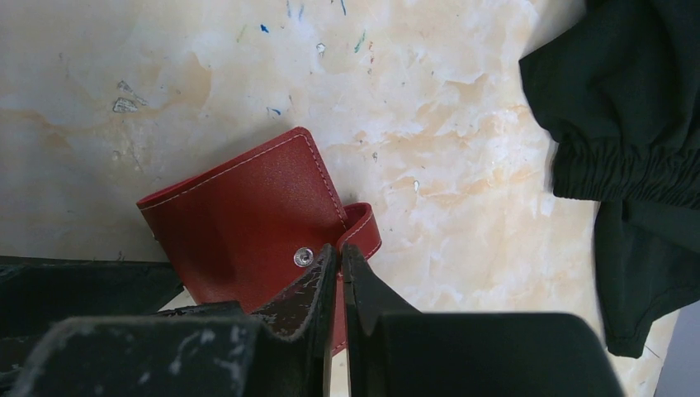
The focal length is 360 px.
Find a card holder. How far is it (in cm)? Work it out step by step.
Position in the image: (239, 223)
Opposite edges: (172, 266), (335, 190)
Apparent size = √((335 - 172)² + (266 - 190)²) = 180 px
Actual size ≈ 7.2 cm
Distance = focal length × actual size / apparent size = 360 × 7.2 / 180 = 14.4 cm
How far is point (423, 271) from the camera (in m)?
0.209
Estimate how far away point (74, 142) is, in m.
0.134
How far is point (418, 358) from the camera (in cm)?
3.2
